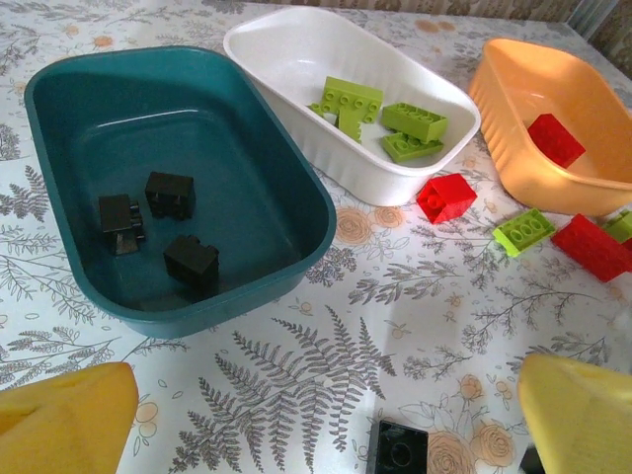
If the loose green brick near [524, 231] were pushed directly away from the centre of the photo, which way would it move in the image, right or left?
right

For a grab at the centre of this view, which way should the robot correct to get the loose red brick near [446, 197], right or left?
right

